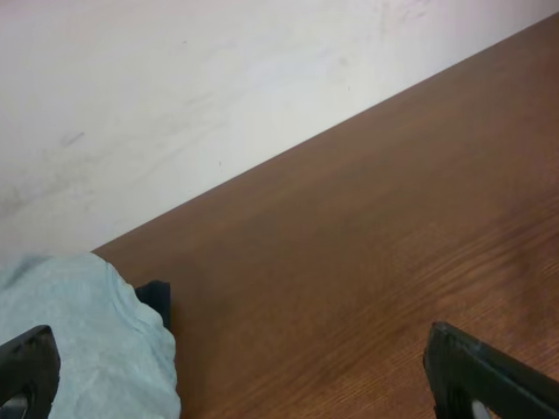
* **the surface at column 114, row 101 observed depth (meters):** 0.53
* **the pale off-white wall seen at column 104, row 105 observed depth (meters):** 0.52
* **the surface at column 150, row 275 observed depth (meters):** 0.47
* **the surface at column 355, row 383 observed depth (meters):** 0.27
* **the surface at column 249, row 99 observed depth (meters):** 0.61
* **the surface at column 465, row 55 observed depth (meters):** 0.75
